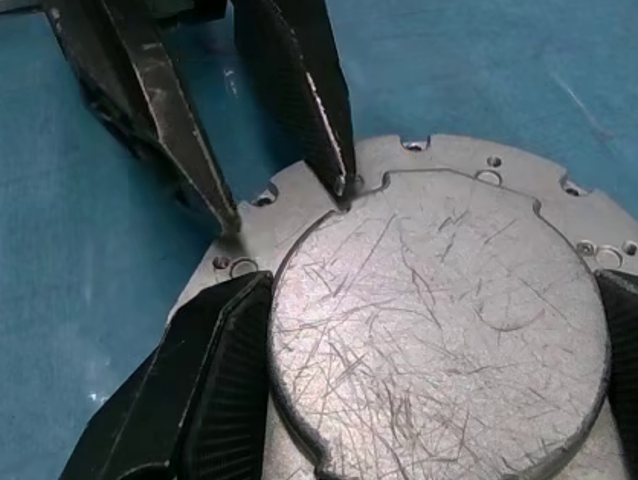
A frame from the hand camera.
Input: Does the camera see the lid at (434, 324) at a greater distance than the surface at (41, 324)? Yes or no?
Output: no
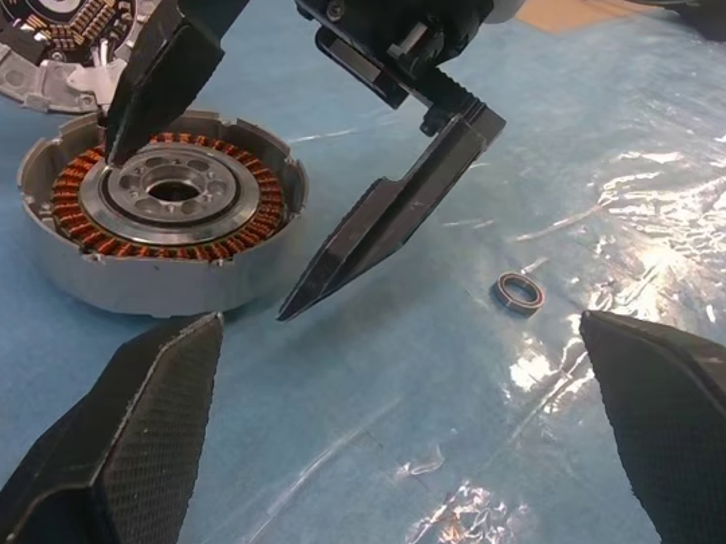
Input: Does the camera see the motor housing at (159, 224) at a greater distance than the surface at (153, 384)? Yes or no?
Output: yes
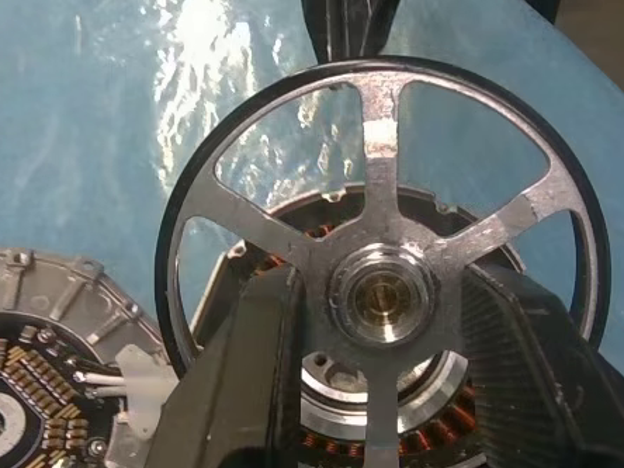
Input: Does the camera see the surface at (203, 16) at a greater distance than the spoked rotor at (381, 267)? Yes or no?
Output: yes
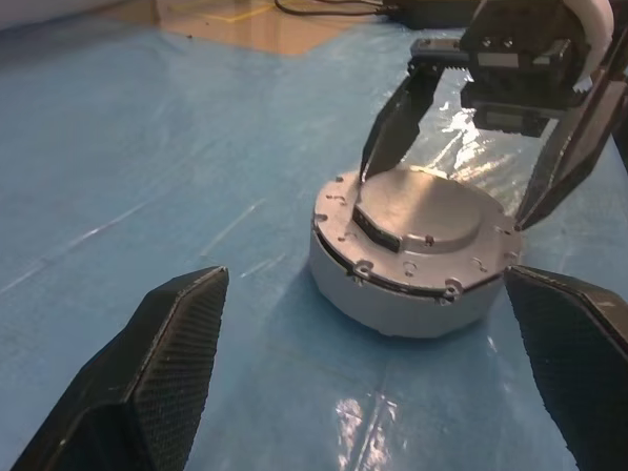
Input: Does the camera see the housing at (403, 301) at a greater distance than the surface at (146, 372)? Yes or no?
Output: yes
